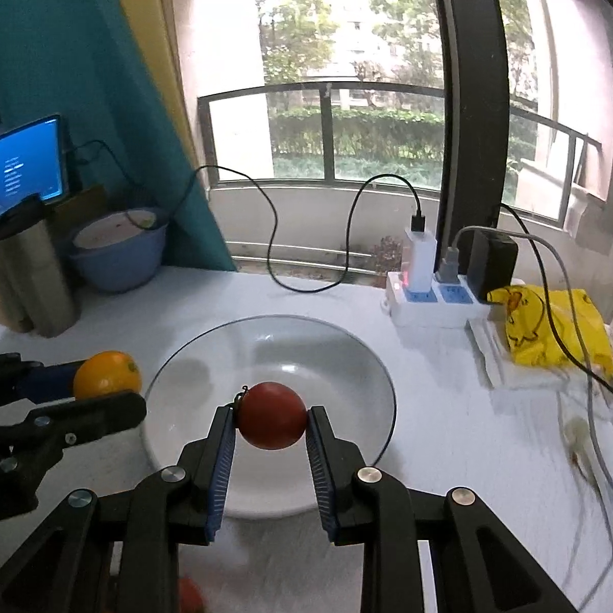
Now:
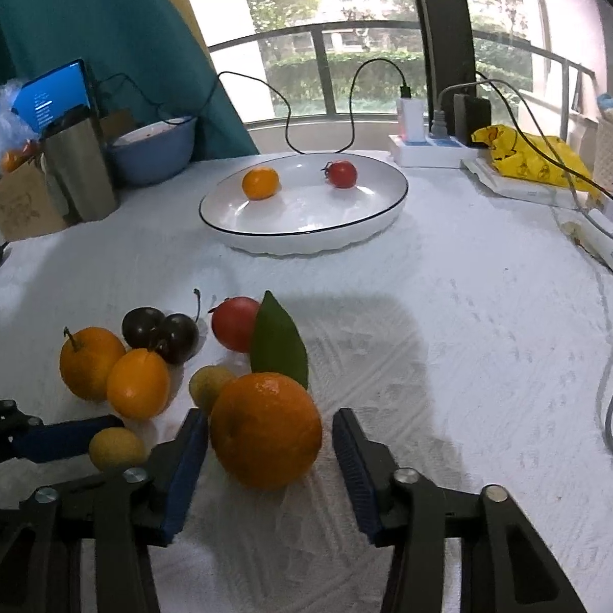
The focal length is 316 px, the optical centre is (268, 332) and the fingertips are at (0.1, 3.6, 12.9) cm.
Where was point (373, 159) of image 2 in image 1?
[360, 341]
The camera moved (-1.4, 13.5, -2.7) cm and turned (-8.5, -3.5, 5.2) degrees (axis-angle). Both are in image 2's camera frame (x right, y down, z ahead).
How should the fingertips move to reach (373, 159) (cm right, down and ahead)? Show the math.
Match in image 1: (360, 341)
Lens distortion: too large to triangulate
Depth by eye ≈ 26.2 cm
Right of the camera ≈ 10.2 cm
Down from the camera ≈ -16.9 cm
Offset = (right, down, depth) − fingertips = (10.2, -16.9, 26.2) − (0.1, 3.6, 12.9) = (10.1, -20.5, 13.3) cm
Between the fingers? no
